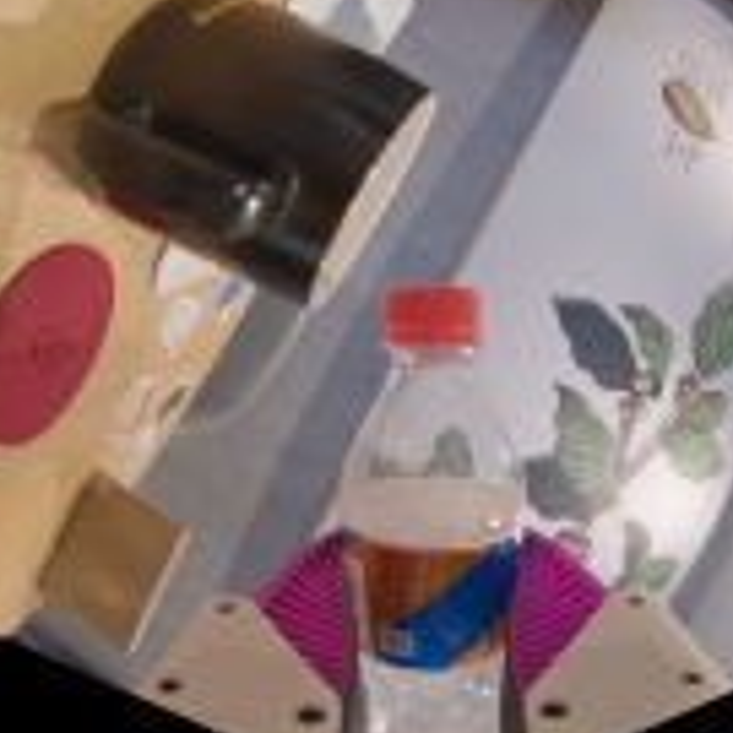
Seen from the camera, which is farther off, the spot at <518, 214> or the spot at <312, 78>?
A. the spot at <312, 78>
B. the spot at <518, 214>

B. the spot at <518, 214>

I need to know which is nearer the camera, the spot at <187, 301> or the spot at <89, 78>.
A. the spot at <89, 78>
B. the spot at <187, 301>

A. the spot at <89, 78>

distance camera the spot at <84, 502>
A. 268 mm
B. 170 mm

A. 268 mm

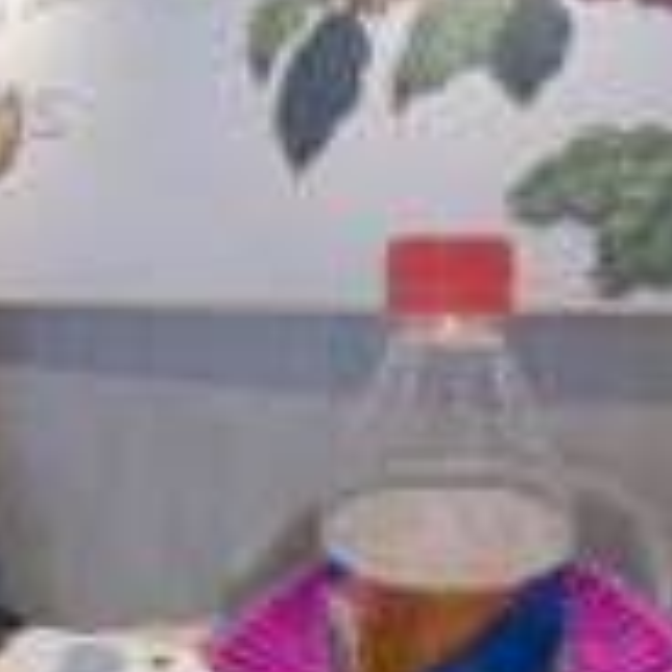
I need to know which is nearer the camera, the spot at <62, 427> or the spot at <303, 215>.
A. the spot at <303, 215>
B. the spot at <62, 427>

A. the spot at <303, 215>

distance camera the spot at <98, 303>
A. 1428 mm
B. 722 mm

A. 1428 mm

